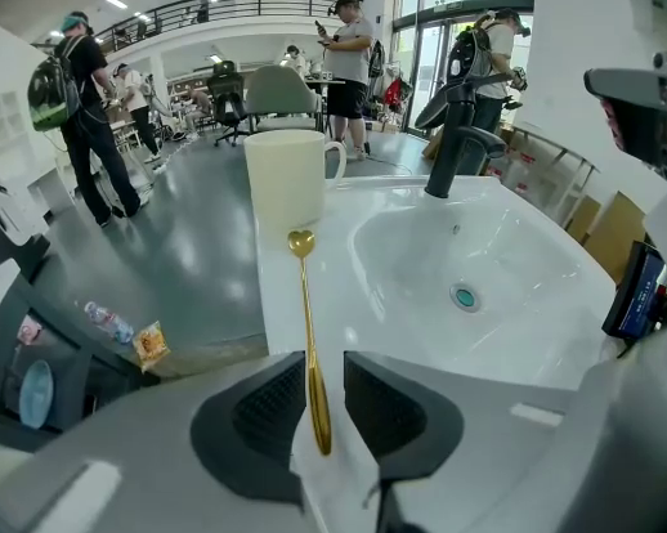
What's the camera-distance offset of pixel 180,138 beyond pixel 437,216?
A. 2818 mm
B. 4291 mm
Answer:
A.
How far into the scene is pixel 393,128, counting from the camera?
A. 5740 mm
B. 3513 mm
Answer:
B.
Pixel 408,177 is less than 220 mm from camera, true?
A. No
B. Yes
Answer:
A.
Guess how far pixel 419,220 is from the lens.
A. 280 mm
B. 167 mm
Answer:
A.
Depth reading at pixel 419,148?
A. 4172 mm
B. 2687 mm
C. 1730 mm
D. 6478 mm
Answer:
B.
